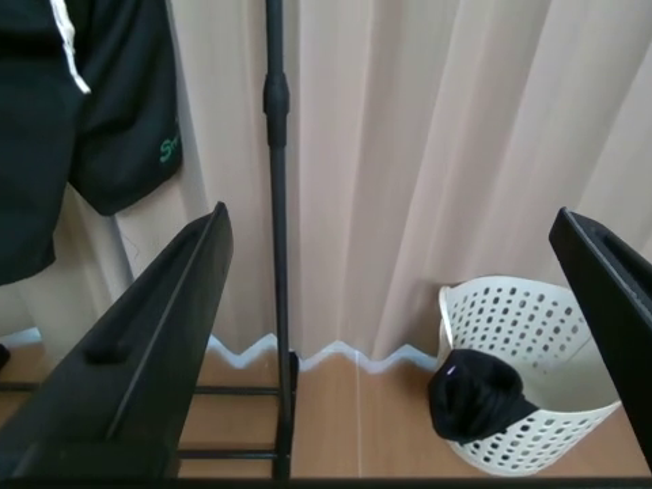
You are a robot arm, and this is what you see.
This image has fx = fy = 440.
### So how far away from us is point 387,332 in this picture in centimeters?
115.8 centimeters

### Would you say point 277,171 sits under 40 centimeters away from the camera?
no

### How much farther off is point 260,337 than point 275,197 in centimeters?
59.9 centimeters

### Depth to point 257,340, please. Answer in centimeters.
125.4 centimeters

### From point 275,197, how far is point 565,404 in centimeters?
91.7 centimeters

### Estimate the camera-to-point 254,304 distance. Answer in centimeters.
116.0 centimeters

